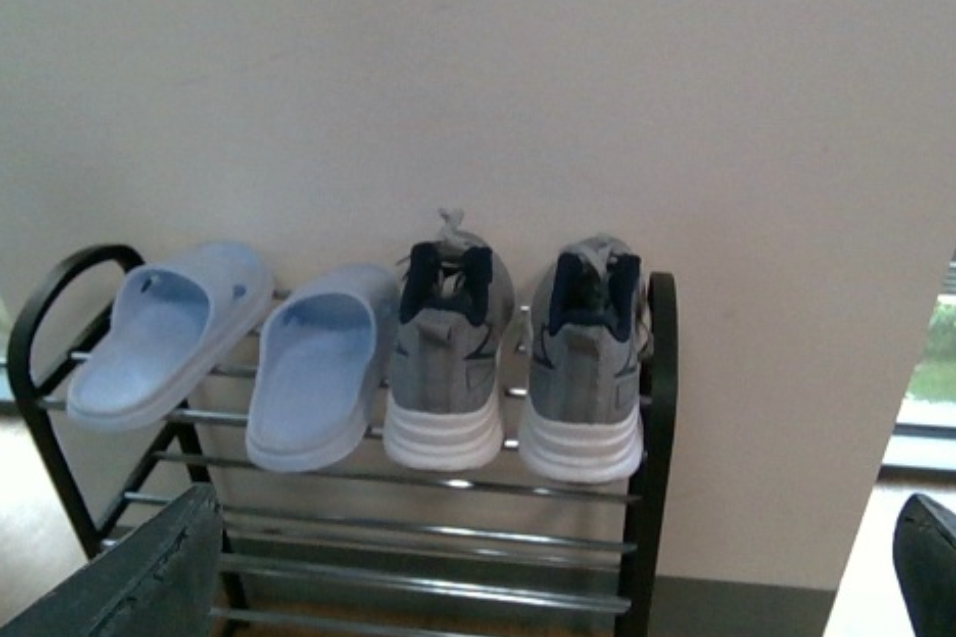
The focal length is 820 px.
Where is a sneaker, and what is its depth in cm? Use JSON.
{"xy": [458, 292], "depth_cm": 56.7}
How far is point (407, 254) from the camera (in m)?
0.644
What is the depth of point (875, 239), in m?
0.613
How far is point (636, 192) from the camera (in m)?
0.607
